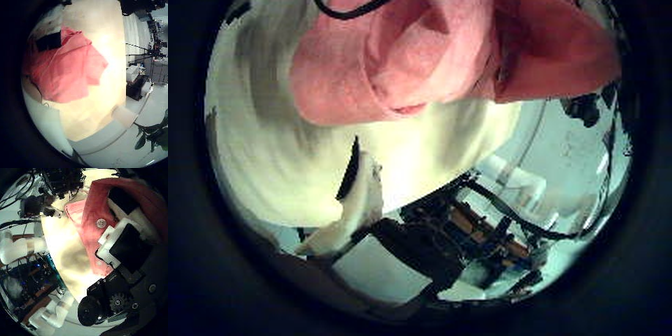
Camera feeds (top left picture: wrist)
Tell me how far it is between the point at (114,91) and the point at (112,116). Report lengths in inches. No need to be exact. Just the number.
11
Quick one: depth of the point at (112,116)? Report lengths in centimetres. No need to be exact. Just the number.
44
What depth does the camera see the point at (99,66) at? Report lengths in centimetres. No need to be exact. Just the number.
25
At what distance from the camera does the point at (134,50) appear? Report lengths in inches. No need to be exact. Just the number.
40
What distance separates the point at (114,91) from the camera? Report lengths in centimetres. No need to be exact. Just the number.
35
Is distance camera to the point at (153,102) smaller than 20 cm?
No
